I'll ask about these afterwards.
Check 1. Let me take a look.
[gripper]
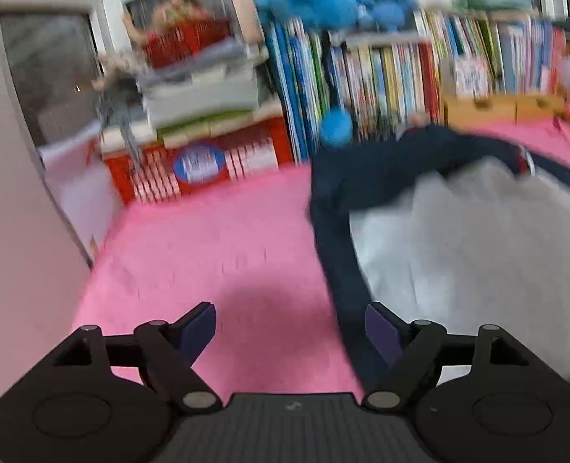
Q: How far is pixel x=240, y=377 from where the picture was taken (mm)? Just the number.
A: 262
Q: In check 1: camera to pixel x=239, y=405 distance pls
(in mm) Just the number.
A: 59
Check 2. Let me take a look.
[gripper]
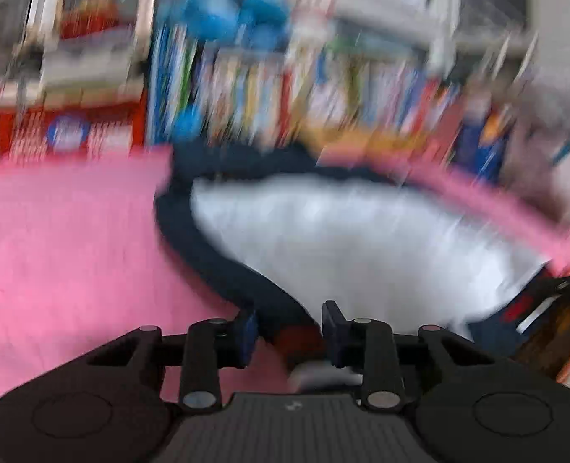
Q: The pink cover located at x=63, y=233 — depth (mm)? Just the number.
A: 268
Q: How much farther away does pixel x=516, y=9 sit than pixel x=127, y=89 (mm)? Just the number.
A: 393
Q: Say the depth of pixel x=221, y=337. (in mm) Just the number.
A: 97
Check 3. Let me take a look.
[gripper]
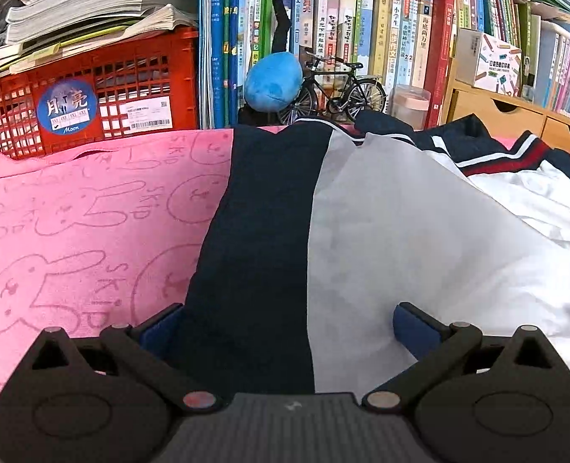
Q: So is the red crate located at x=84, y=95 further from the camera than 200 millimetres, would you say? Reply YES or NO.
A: YES.
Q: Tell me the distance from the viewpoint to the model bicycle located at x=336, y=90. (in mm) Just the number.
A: 396
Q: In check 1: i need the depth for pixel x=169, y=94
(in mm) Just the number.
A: 485
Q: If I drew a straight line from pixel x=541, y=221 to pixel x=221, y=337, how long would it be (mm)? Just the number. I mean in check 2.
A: 787
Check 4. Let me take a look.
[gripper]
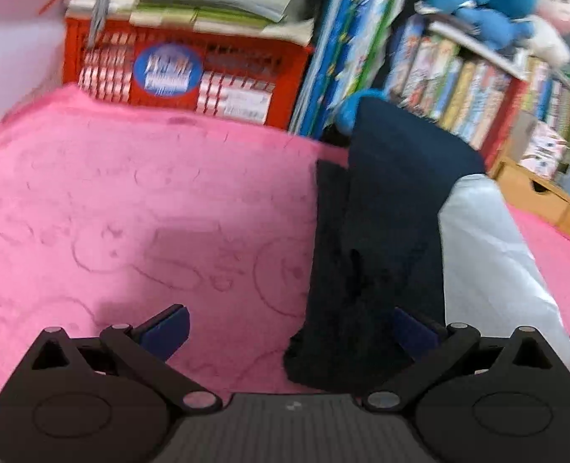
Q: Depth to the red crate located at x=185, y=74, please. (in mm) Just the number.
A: 367
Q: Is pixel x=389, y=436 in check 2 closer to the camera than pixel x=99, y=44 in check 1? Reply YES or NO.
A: YES.
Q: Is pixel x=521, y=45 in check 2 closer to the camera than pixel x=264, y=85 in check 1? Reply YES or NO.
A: NO.
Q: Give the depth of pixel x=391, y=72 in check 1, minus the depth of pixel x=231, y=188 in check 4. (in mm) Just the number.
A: 319
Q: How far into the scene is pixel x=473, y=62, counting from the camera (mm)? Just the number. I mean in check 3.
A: 362
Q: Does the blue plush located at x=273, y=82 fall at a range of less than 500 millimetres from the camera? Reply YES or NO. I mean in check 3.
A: YES.
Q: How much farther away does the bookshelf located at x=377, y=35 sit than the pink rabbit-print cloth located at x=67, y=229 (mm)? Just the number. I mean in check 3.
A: 176
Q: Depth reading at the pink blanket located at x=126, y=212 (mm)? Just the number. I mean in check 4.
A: 213
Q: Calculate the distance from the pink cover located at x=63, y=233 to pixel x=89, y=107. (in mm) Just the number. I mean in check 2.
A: 403
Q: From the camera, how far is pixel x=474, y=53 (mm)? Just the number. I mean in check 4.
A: 369
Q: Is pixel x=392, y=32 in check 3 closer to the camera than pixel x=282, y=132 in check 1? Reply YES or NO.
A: YES.
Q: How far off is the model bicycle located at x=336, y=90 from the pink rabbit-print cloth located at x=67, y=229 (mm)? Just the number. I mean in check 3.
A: 362
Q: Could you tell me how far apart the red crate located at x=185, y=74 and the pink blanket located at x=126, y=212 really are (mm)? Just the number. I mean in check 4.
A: 249
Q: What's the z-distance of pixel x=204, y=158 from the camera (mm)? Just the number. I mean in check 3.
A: 298
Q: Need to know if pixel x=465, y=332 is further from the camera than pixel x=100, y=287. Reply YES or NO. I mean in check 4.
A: NO.
